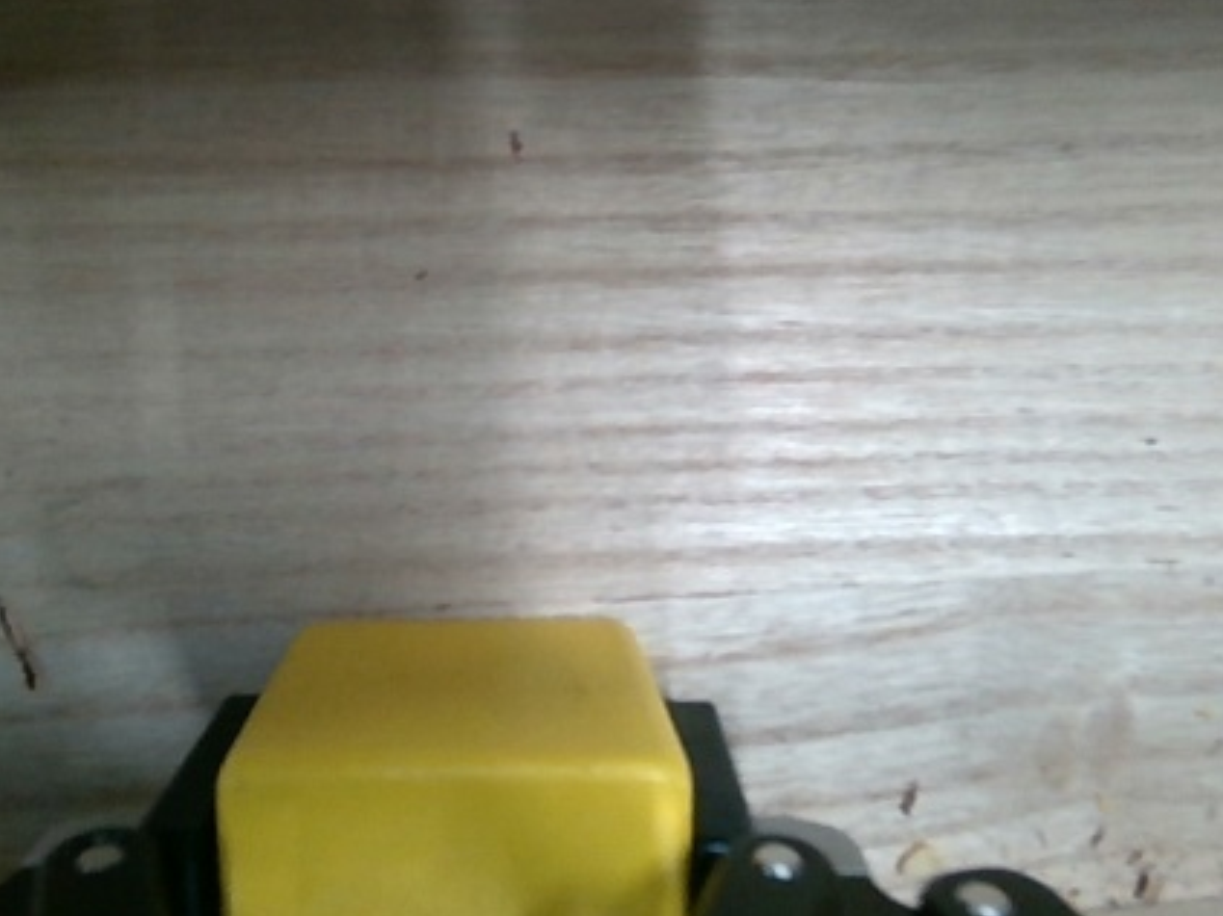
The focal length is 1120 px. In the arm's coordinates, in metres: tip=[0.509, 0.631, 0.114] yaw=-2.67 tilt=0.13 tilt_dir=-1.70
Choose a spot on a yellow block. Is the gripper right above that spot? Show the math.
Yellow block: at (443, 816)
Spot straight below the gripper: (477, 761)
Error right in the image ≈ -0.004 m
Error up in the image ≈ 0.013 m, after correcting for the viewing angle (in raw pixels, the point is below the landing spot)
Image right, in the arm's axes = (cos(yaw), sin(yaw)) = (cos(-2.67), sin(-2.67)) = (-0.891, -0.454)
Image up, in the arm's axes = (-sin(yaw), cos(yaw)) = (0.454, -0.891)
Move = error right * image right + error up * image up = -0.004 * (-0.891, -0.454) + 0.013 * (0.454, -0.891) = (0.009, -0.010) m
Goal = tip + move = (0.509, 0.631) + (0.009, -0.010) = (0.518, 0.621) m
Distance to move = sqrt(0.009^2 + (-0.010)^2) = 0.013 m
Lined up (within 0.02 m)? 0.013 < 0.02, so yes
